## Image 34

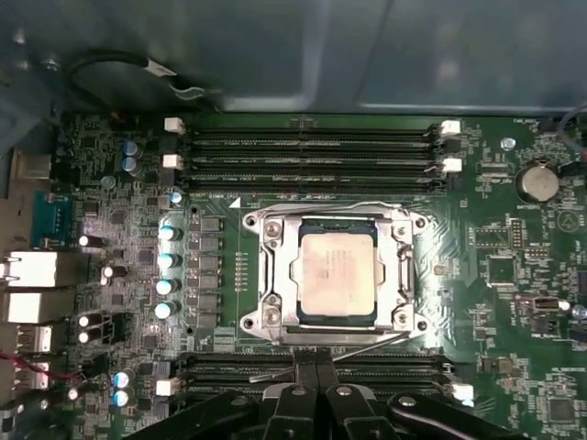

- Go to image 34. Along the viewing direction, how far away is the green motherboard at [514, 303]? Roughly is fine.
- The picture puts the green motherboard at [514, 303] at a depth of 20 cm.
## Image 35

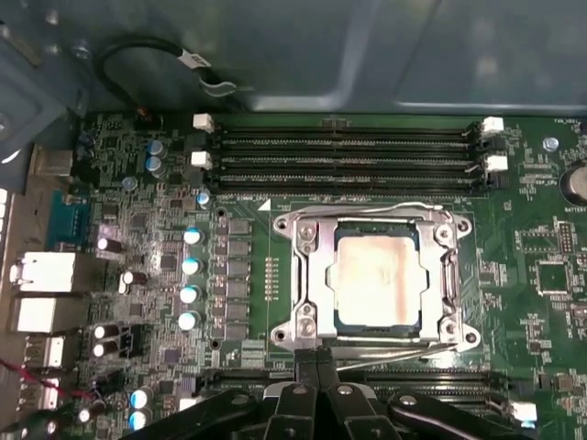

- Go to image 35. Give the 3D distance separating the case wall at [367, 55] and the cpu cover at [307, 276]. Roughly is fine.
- As the crow flies, the case wall at [367, 55] to the cpu cover at [307, 276] is 10 cm.
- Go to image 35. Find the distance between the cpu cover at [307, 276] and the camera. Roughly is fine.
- The picture puts the cpu cover at [307, 276] at a depth of 18 cm.
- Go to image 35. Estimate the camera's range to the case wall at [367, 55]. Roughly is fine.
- The z-distance from the camera to the case wall at [367, 55] is 15 cm.
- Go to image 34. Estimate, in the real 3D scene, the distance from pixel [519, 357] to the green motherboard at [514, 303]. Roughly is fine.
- The 3D distance between pixel [519, 357] and the green motherboard at [514, 303] comes to 3 cm.
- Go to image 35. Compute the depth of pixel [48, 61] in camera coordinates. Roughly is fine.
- Relative to the camera, pixel [48, 61] sits at a depth of 14 cm.
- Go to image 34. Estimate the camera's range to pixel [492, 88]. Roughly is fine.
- The distance between the lens and pixel [492, 88] is 18 cm.
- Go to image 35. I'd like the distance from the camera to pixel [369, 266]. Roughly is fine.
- Pixel [369, 266] appears at a camera distance of 18 cm.
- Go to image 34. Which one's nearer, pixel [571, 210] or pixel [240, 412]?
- Between pixel [571, 210] and pixel [240, 412], the one that comes first in depth is pixel [240, 412].
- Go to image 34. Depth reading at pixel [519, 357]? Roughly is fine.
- From the lens, pixel [519, 357] is about 20 cm away.
